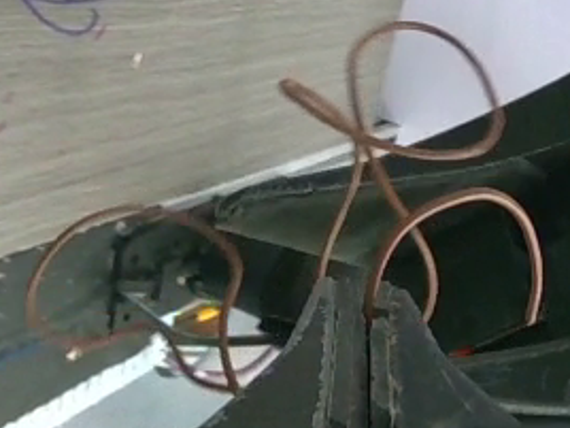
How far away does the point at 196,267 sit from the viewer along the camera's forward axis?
0.57 metres

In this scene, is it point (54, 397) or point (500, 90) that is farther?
point (500, 90)

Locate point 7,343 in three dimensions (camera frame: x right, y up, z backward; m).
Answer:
(-0.145, -0.068, -0.461)

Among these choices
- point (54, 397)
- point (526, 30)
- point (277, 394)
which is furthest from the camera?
point (526, 30)

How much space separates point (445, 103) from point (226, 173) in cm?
29.5

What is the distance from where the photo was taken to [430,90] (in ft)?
2.62

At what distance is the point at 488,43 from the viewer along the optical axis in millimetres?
751

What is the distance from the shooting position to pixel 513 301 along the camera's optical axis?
24.6 centimetres

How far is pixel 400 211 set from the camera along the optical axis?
0.798 feet

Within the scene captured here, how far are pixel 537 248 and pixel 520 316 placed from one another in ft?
0.07

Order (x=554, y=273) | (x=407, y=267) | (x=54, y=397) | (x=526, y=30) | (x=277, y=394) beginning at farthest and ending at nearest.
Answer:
1. (x=526, y=30)
2. (x=54, y=397)
3. (x=407, y=267)
4. (x=554, y=273)
5. (x=277, y=394)

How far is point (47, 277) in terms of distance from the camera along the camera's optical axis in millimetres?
470

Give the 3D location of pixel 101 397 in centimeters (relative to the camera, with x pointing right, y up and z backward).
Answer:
(-11.6, -11.7, -55.5)

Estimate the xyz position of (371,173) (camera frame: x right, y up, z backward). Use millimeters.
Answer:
(24, 11, -231)

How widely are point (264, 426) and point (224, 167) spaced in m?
0.51

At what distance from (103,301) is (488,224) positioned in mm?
316

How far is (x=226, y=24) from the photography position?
52.5 centimetres

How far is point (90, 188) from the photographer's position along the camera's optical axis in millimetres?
474

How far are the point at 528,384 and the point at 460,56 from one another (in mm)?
606

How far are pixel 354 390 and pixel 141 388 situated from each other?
0.52 m

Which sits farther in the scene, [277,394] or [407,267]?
[407,267]

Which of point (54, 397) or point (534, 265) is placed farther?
point (54, 397)

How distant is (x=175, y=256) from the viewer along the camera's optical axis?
55.3 cm
